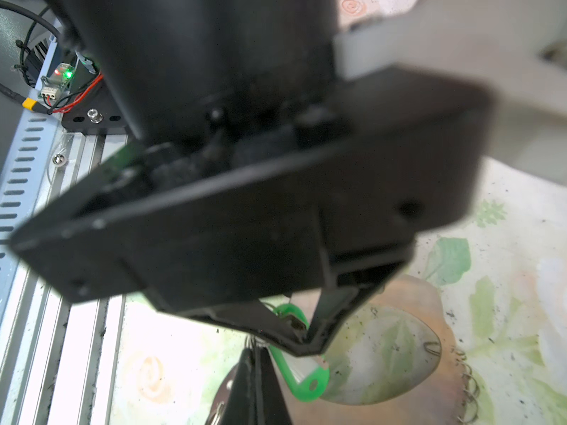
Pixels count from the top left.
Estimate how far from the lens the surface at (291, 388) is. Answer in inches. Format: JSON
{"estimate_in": 4.4}
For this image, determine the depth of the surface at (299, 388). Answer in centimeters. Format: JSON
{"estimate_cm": 11.2}
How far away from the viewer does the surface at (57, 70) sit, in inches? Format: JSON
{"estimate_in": 9.2}
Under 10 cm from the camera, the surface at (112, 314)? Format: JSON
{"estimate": false}
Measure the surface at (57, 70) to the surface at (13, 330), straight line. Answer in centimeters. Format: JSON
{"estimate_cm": 24.4}
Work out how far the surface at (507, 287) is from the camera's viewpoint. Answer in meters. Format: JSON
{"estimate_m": 0.212}
